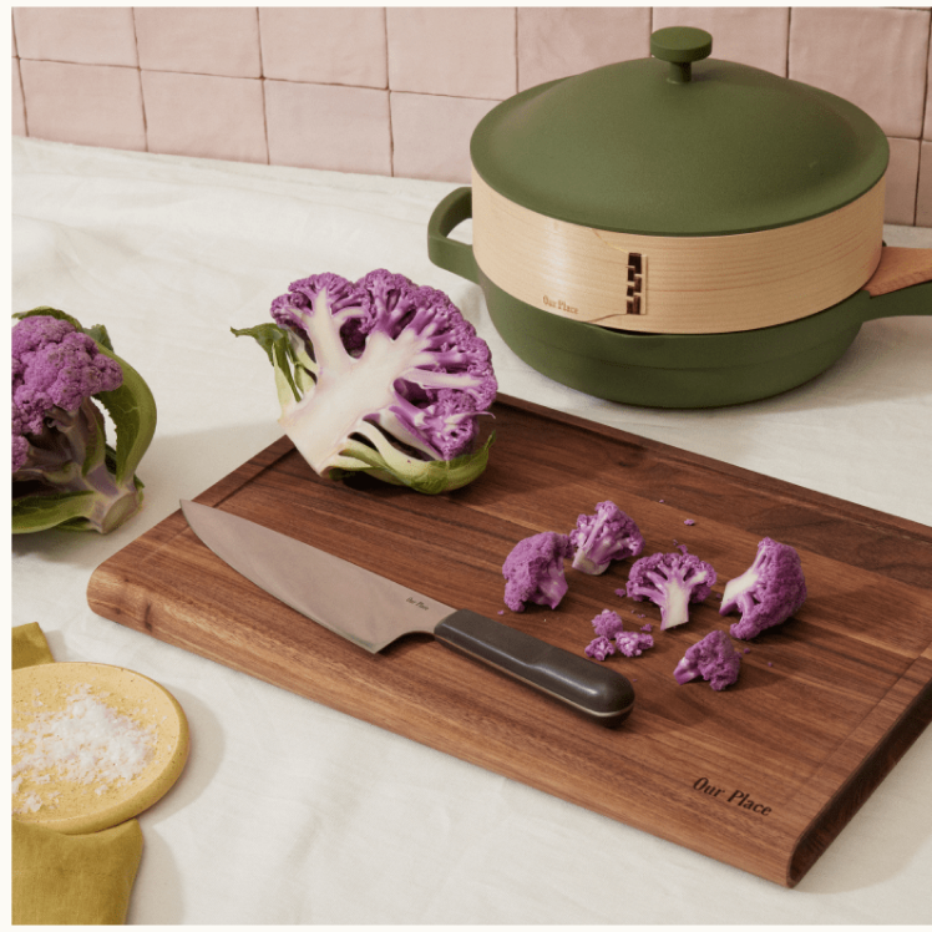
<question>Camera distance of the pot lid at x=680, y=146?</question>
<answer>116.3 centimeters.</answer>
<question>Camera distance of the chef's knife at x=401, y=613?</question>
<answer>105.5 centimeters.</answer>
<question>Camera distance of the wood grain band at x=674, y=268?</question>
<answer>115.9 centimeters.</answer>
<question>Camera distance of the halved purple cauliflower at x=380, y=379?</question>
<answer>117.3 centimeters.</answer>
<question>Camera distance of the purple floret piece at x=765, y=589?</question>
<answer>102.8 centimeters.</answer>
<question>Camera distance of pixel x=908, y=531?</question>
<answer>111.7 centimeters.</answer>
